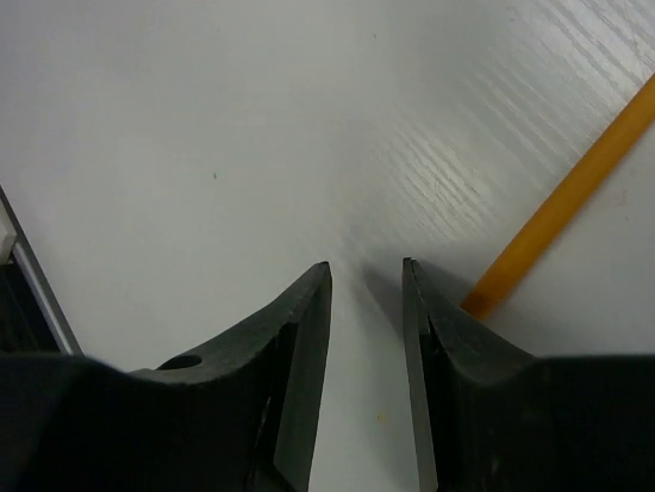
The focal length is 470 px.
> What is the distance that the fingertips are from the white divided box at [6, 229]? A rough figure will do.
28 centimeters
